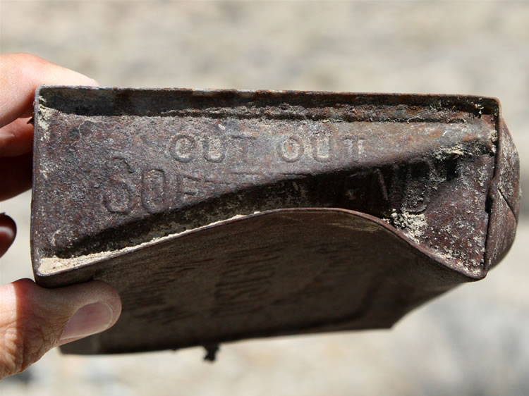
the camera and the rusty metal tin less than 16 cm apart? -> Nope.
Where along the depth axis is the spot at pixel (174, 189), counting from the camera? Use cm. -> ~21.9 cm.
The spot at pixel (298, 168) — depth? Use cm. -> ~22.2 cm.
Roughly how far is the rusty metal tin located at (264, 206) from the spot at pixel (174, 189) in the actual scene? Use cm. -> ~2.8 cm.
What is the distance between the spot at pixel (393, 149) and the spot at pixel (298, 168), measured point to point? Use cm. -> ~3.0 cm.
